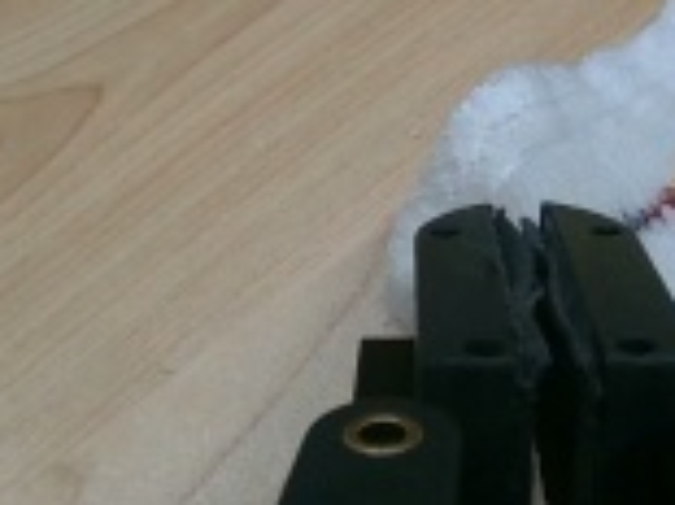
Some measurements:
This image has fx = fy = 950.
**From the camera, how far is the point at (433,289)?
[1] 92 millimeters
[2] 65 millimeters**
1

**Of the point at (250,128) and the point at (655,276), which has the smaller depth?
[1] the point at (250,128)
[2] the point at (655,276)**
2

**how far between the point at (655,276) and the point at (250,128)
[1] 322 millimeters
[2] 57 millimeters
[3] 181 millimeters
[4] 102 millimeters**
4

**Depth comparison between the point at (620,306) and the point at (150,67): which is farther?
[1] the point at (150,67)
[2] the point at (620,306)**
1

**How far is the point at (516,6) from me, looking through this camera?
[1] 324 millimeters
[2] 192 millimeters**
2

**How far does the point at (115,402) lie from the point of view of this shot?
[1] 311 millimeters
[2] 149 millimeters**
2

